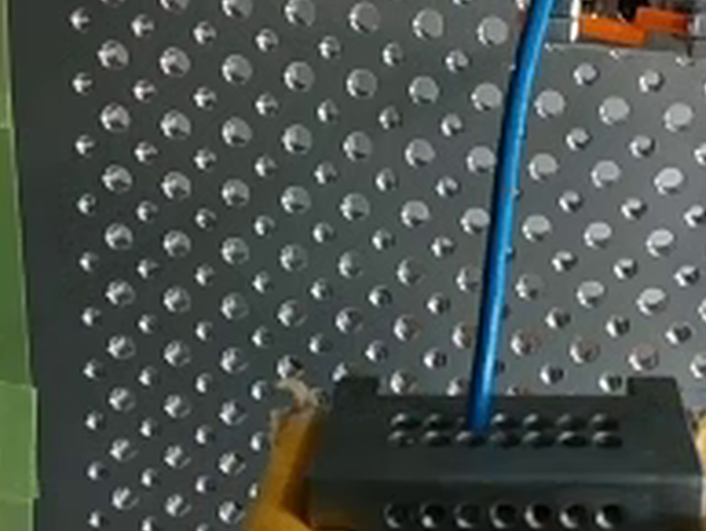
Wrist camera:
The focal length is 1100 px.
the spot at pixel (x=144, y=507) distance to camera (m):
0.42
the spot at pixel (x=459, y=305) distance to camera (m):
0.37
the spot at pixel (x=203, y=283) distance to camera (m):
0.38
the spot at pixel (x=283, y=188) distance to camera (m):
0.37
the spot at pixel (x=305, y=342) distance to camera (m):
0.38
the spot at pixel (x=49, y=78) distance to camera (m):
0.37
